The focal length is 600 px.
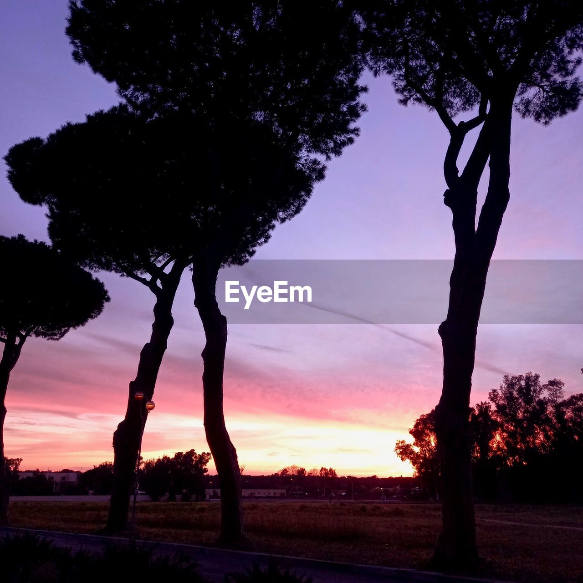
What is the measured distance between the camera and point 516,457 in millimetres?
57281

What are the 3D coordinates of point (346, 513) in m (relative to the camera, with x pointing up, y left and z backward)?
(-12.83, -3.20, -34.75)

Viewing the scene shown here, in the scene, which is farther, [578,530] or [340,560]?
[578,530]

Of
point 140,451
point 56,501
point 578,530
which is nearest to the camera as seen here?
point 140,451

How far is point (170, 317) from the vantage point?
1723 centimetres

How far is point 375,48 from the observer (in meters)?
12.8

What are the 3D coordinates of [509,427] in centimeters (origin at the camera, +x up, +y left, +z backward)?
(-1358, -2174, -5975)

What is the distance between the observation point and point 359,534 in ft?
49.5

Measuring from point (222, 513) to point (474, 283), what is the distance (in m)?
7.33

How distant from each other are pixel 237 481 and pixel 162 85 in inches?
368

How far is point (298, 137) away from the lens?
52.5 feet

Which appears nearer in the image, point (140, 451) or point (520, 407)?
point (140, 451)

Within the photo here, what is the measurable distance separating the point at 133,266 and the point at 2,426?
7532mm

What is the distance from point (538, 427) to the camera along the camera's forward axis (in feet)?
191

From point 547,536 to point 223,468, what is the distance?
1057 cm

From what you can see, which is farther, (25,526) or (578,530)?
(578,530)

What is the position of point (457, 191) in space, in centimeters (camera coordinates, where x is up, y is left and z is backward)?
(187, -310, -1117)

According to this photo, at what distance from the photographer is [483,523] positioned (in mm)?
24141

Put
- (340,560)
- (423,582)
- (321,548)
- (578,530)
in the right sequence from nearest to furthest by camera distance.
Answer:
(423,582), (340,560), (321,548), (578,530)

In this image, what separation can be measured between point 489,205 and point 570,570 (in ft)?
19.7

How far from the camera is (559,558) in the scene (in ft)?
36.7

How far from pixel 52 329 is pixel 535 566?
60.6 feet

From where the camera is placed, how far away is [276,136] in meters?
15.7
